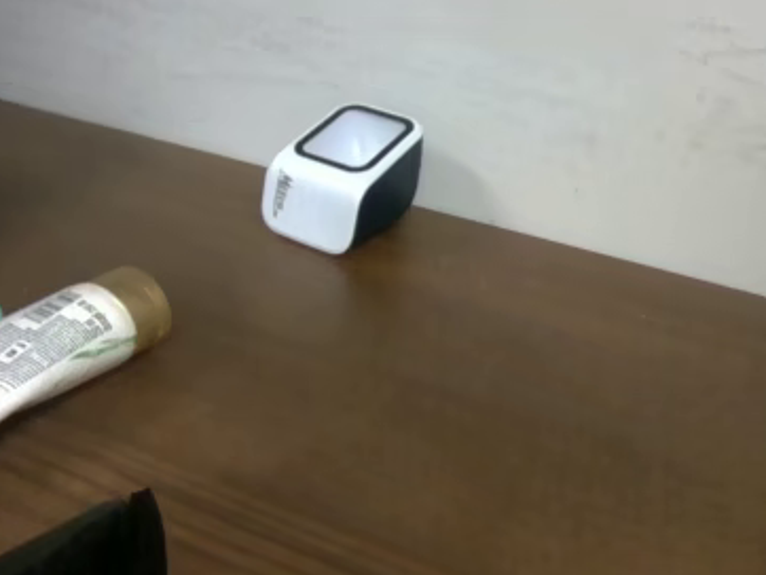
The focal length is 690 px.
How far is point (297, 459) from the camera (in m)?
0.35
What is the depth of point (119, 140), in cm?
69.2
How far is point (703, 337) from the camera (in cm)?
53.2
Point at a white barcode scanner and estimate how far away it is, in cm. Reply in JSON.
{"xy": [339, 189], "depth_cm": 52.6}
